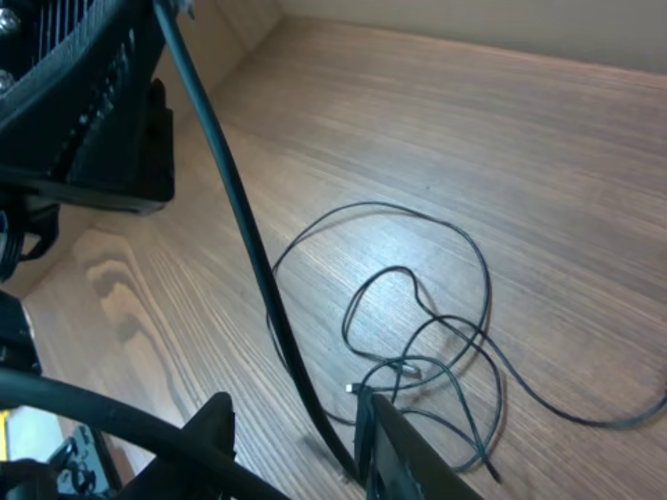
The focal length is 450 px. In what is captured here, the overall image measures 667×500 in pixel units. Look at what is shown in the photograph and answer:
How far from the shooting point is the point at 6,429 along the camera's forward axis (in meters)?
1.773

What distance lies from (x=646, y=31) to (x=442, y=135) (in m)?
0.223

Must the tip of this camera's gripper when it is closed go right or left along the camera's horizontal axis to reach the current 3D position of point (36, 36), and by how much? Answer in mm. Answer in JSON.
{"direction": "left", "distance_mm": 87}

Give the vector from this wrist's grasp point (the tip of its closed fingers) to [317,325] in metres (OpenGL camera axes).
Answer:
(-0.012, -0.052, -0.422)

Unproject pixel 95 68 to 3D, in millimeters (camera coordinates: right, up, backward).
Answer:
(-64, 49, -116)

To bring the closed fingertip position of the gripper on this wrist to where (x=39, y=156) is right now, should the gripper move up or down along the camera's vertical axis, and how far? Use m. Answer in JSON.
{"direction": "up", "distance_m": 0.063}

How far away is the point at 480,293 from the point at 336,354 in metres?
0.160

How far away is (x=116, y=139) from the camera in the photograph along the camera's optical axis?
13.7 cm

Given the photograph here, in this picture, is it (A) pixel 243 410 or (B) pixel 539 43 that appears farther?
(B) pixel 539 43

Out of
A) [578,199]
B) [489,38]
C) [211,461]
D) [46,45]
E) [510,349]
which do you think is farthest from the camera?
[489,38]

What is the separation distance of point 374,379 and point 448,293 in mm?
115

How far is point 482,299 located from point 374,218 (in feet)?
0.552

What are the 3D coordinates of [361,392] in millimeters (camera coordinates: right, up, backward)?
(28, -142, -451)

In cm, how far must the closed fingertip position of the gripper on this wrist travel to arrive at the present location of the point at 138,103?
10.0

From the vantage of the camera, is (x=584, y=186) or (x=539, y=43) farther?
(x=539, y=43)

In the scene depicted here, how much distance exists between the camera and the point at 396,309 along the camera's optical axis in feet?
1.591

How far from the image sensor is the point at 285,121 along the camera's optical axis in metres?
0.742

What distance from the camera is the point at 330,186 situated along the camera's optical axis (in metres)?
0.621

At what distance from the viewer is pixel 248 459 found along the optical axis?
47.1 cm

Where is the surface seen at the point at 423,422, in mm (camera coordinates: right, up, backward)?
(81, -158, -416)

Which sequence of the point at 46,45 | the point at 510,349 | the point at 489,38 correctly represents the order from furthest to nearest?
the point at 489,38 > the point at 510,349 > the point at 46,45

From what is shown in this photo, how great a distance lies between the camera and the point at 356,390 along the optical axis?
455mm

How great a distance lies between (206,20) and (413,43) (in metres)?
0.406

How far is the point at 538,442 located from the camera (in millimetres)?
373

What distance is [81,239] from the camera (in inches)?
33.36

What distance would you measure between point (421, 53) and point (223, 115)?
378 mm
